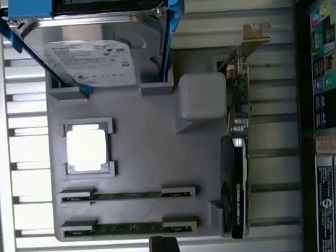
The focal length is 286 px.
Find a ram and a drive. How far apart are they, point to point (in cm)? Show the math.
Ram: pixel (127, 225), depth ≈ 31.6 cm
Drive: pixel (91, 61), depth ≈ 23.2 cm
Offset in the image plane ≈ 15.4 cm
Depth offset = 31.6 − 23.2 = 8.4 cm
Straight-line distance = √(offset in the image plane² + depth offset²) = √(15.4² + 8.4²) = 17.5 cm
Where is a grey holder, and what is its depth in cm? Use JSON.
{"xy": [143, 154], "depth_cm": 31.9}
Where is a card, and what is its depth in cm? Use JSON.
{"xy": [236, 190], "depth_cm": 24.7}
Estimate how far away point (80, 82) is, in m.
0.288
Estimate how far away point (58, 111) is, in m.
0.321
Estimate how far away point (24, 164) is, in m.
0.331
